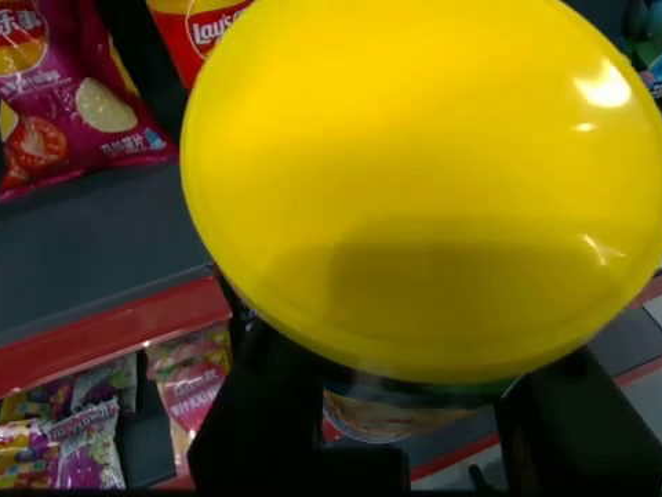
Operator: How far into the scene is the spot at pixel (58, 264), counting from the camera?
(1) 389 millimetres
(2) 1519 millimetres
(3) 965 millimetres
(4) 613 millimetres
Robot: 1
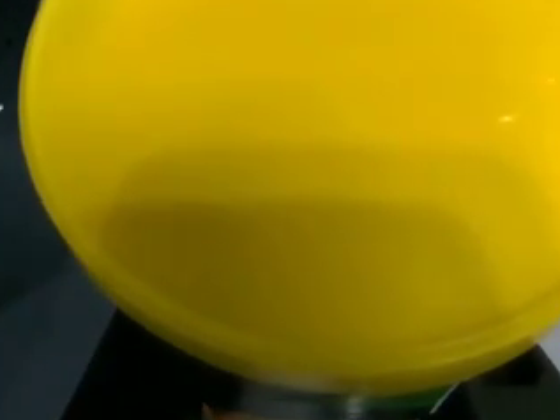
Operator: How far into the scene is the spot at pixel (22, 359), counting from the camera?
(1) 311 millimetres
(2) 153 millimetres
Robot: 1
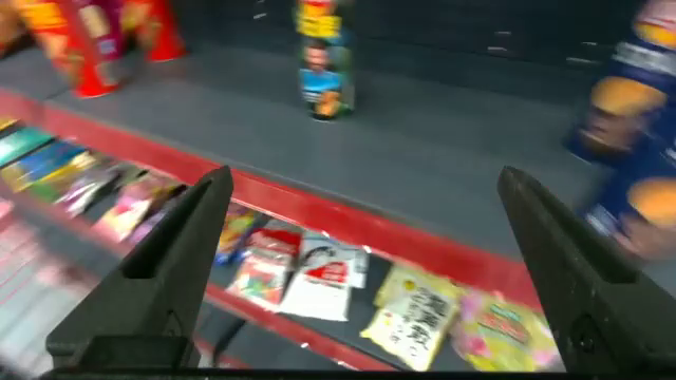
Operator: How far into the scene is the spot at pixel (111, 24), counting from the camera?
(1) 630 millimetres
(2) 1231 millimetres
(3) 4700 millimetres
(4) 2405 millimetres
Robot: 1
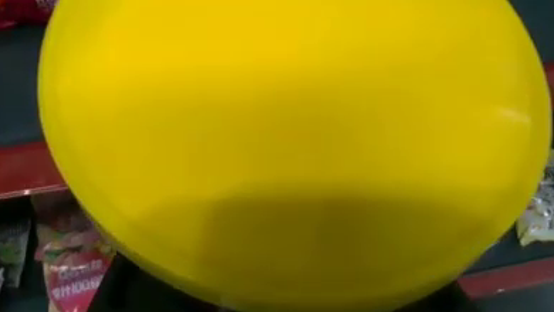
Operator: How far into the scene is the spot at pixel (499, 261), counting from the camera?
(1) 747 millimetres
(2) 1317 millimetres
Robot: 1
